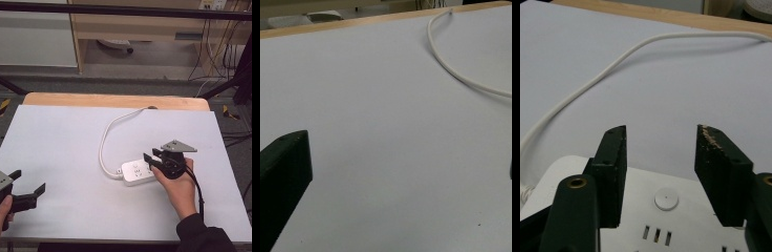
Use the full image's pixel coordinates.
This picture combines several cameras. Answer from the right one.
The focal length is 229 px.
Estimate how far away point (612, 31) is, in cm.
37.7
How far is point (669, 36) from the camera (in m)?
0.302
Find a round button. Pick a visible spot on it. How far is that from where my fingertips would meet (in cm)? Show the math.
Where the fingertips would meet: pixel (660, 139), depth ≈ 11.2 cm
Round button: pixel (666, 199), depth ≈ 14.2 cm
Ahead = object depth - fingertip depth = 14.2 - 11.2 = 3.0 cm
Right of the fingertips ≈ 0.6 cm
Down from the fingertips ≈ 3.9 cm
Distance = √(ahead² + right² + down²) = √(3.0² + 0.6² + 3.9²) = 5.0 cm
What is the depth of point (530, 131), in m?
0.226
